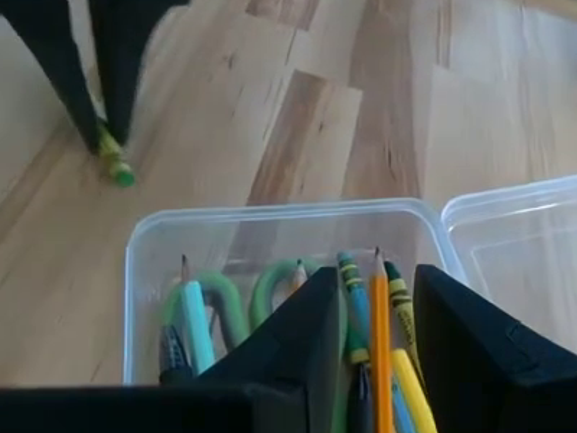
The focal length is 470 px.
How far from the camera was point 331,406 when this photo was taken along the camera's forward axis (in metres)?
0.085

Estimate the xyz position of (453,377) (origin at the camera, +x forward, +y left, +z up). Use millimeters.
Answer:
(75, -27, -26)

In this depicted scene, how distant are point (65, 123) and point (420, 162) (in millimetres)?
184

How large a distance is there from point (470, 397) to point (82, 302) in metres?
0.161

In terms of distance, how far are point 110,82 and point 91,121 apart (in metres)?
0.019

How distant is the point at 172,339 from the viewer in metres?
0.170

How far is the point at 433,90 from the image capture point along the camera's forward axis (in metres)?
0.295

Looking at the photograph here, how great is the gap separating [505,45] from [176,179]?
0.270 meters

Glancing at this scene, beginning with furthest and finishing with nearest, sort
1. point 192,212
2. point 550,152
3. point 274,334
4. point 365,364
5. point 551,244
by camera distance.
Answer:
point 550,152, point 551,244, point 192,212, point 365,364, point 274,334

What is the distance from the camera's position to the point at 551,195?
0.263 meters

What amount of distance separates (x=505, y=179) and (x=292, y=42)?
0.157m

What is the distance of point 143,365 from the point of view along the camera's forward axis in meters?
0.179

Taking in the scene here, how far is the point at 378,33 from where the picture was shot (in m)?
0.317

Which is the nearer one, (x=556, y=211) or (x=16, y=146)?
(x=16, y=146)

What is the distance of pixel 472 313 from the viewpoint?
7.5cm

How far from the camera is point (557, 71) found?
33.3 cm

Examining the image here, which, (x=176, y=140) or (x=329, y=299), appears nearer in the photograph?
(x=329, y=299)

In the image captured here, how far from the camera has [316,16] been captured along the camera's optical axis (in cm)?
31.6

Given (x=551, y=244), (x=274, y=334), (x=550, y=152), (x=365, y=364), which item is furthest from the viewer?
(x=550, y=152)

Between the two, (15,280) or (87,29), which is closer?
(15,280)

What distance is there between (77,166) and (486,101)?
24.7 centimetres

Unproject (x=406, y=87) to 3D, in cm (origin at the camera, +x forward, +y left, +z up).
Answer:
(29.2, -7.6, 8.3)

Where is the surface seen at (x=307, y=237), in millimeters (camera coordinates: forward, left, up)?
(213, -9, -9)
